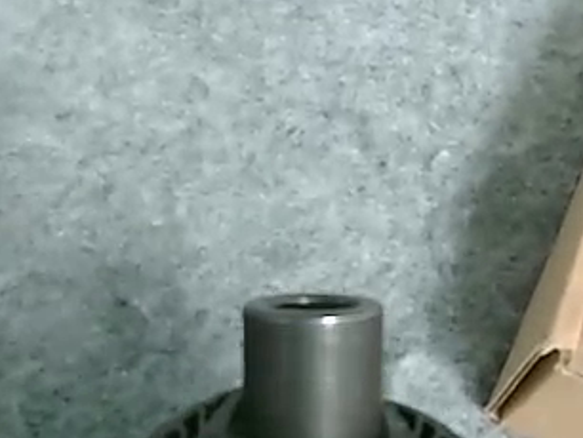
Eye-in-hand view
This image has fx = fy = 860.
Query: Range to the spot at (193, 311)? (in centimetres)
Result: 18.9
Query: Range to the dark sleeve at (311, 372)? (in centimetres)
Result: 10.5
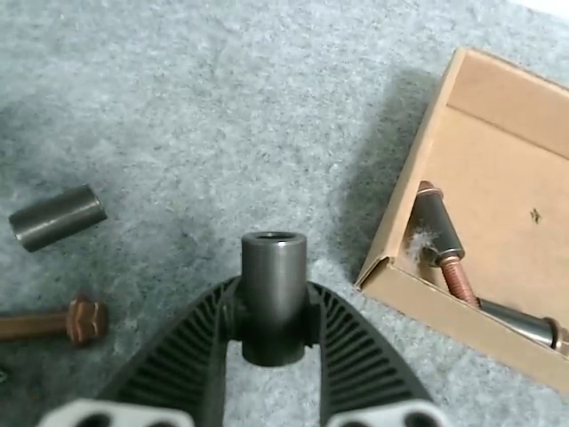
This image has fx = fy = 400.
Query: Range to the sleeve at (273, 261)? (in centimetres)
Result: 10.6
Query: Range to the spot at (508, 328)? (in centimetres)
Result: 15.3
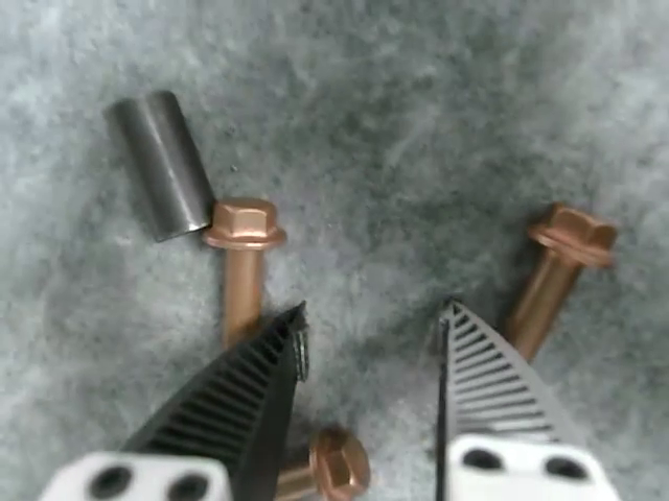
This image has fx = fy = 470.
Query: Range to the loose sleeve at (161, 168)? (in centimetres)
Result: 10.9
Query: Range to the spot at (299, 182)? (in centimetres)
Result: 11.8
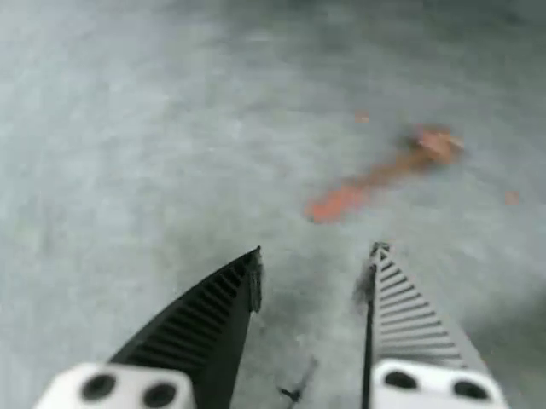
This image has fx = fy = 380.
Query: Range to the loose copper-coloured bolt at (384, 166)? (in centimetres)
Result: 17.6
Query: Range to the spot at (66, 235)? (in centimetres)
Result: 26.4
